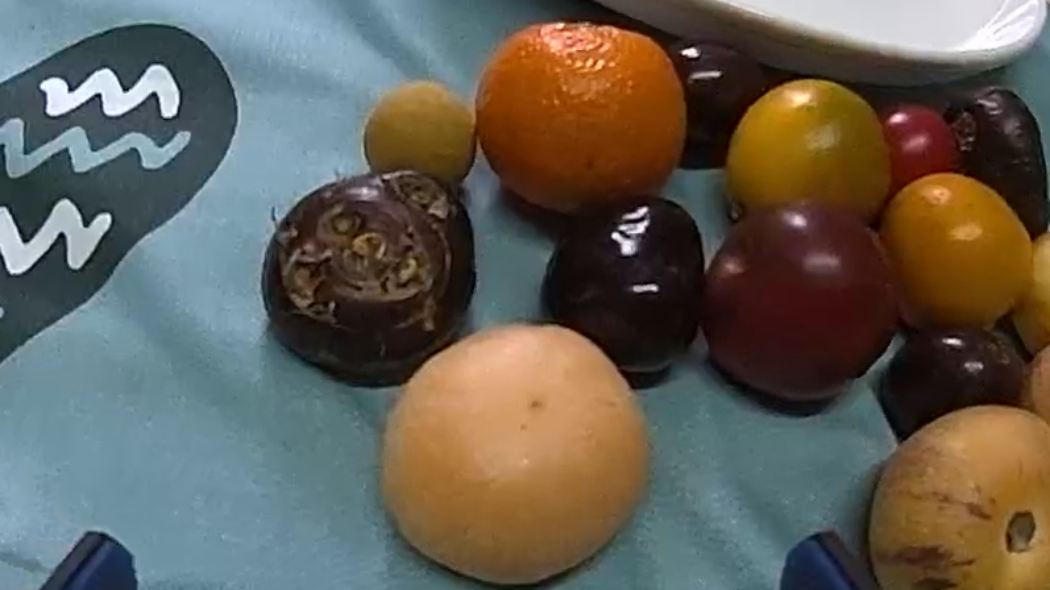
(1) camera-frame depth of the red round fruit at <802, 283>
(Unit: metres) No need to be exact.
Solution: 0.14 m
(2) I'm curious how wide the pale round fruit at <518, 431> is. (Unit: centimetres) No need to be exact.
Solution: 4 cm
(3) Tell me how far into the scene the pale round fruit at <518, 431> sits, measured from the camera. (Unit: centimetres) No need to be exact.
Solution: 12 cm
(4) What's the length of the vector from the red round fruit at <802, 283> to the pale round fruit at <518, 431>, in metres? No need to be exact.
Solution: 0.06 m
